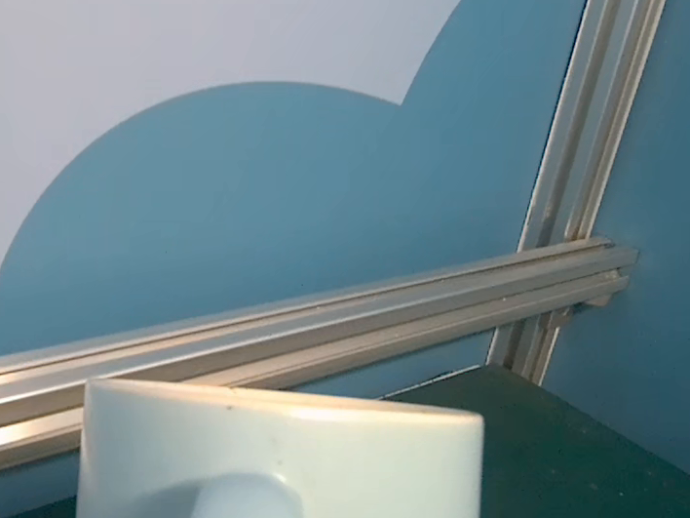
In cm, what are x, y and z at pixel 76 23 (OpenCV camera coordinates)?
(-10.7, -8.6, 24.4)

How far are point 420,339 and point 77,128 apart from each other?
0.726 ft

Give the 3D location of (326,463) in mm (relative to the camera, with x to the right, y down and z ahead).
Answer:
(-4, 28, 96)

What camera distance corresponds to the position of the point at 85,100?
255mm

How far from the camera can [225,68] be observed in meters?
0.298

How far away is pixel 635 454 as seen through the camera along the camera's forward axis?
0.459m

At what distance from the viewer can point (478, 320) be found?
41.8cm

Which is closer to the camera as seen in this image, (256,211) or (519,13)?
(256,211)

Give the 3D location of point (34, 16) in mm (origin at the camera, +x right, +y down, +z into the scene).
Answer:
(-119, -86, 231)

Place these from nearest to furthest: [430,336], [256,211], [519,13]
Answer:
[256,211] → [430,336] → [519,13]

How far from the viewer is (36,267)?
10.29 inches

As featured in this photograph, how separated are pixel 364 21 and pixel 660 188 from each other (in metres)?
0.254

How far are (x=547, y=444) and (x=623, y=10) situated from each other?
260 mm

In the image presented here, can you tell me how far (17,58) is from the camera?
0.757 ft

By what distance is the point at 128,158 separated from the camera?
0.908 ft

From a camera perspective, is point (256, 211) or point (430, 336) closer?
point (256, 211)

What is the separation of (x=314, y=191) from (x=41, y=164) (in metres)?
0.153

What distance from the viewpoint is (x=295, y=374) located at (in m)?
0.325

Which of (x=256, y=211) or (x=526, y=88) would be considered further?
(x=526, y=88)

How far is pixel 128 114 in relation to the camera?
0.270 metres

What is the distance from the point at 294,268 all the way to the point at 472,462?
0.262 m

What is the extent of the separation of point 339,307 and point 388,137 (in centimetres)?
9.9

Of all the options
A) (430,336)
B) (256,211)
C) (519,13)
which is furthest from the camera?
(519,13)
